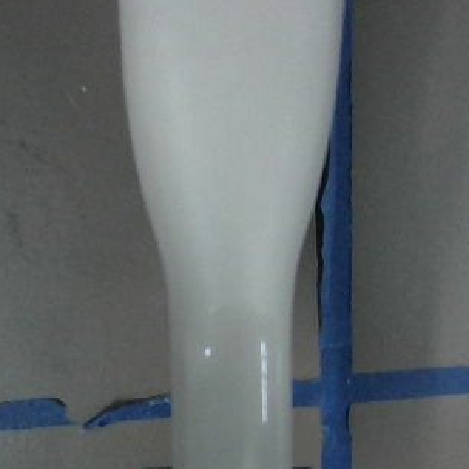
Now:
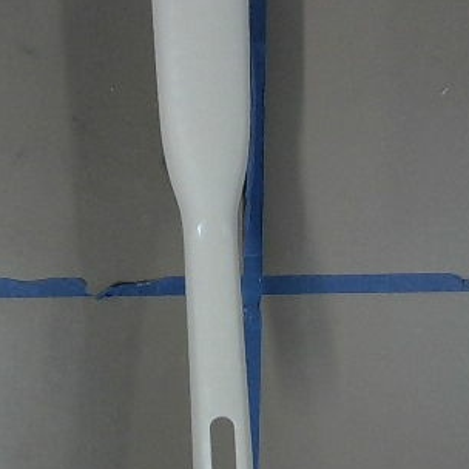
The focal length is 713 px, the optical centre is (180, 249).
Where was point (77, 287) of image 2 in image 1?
[53, 413]
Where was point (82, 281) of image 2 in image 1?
[59, 403]
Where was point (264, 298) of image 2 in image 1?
[355, 408]
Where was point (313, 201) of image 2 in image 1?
[433, 253]
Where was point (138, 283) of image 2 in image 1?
[149, 399]
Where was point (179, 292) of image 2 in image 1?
hidden
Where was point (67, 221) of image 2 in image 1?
[25, 312]
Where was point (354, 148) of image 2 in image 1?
out of view
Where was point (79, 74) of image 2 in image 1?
[23, 66]
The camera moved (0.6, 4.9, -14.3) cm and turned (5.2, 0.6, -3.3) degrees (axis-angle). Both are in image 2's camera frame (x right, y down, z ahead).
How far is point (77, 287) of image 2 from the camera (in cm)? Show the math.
Same point in image 1: (53, 413)
Lens distortion: small
With the camera's turn undone = (53, 413) rotated by (-5.2, -0.6, 3.3) degrees = (31, 475)
Parallax in y = 475 - 287 = 188 px
Pixels from centre = 475 - 249 = 226 px
Depth = (focal length * move down - pixels from centre * move ahead) / parallax = (713 * 4.9 - 226 * (-14.3)) / 188 = (3493.7 - (-3231.8)) / 188 = 6725.5 / 188 = 35.8 cm
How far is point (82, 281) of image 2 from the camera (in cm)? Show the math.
Same point in image 1: (59, 403)
Lens distortion: small
With the camera's turn undone = (59, 403) rotated by (-5.2, -0.6, 3.3) degrees = (38, 465)
Parallax in y = 465 - 281 = 184 px
Pixels from centre = 465 - 249 = 216 px
Depth = (focal length * move down - pixels from centre * move ahead) / parallax = (713 * 4.9 - 216 * (-14.3)) / 184 = (3493.7 - (-3088.8)) / 184 = 6582.5 / 184 = 35.8 cm
